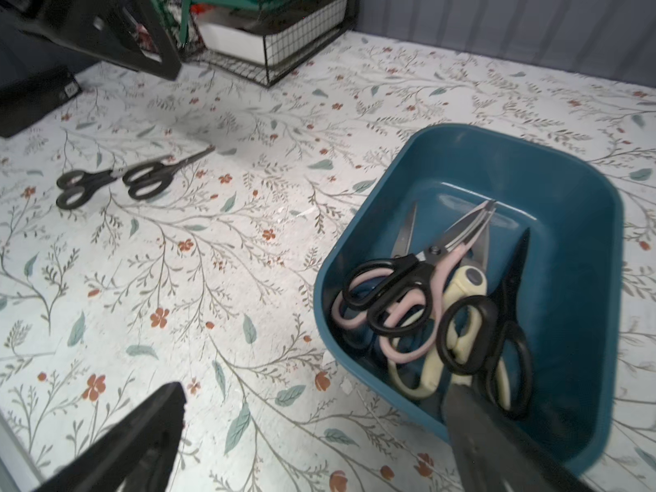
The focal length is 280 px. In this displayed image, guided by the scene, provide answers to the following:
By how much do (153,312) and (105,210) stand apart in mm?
157

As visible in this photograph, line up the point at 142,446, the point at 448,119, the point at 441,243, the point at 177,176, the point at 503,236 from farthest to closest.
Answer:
the point at 448,119
the point at 177,176
the point at 503,236
the point at 441,243
the point at 142,446

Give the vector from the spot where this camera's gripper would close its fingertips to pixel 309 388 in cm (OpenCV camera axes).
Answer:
(-1.2, 5.4, 11.9)

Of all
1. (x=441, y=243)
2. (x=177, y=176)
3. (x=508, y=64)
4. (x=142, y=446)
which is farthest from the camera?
(x=508, y=64)

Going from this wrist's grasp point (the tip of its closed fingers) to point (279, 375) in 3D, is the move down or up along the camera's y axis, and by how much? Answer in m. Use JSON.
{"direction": "down", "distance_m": 0.047}

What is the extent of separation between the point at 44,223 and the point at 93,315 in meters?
0.154

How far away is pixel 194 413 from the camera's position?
207 mm

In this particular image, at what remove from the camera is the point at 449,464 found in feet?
0.623

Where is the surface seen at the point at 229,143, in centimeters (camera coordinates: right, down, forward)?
(-13.9, -13.4, 37.8)

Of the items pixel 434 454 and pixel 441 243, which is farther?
pixel 441 243

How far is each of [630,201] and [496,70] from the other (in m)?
0.273

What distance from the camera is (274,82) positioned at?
0.447 m

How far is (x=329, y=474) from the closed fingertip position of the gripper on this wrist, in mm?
131

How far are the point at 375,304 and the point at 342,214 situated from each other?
12.2 centimetres

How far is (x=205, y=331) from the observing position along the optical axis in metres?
0.239

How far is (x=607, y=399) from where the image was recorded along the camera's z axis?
0.150m

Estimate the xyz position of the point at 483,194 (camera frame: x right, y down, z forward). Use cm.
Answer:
(16.5, -5.1, 30.0)

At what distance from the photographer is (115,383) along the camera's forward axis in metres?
0.218

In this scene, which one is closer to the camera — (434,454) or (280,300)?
(434,454)

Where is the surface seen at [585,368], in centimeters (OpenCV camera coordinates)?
(15.1, 6.7, 17.0)

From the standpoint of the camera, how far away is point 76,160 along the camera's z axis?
36.9cm

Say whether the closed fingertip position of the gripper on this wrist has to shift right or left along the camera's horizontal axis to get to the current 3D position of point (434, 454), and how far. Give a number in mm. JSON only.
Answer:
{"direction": "right", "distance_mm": 75}

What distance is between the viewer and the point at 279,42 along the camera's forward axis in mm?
428

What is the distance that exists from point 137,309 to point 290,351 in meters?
0.149

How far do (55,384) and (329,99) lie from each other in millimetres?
443

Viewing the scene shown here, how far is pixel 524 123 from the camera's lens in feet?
1.249

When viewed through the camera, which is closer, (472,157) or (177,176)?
(472,157)
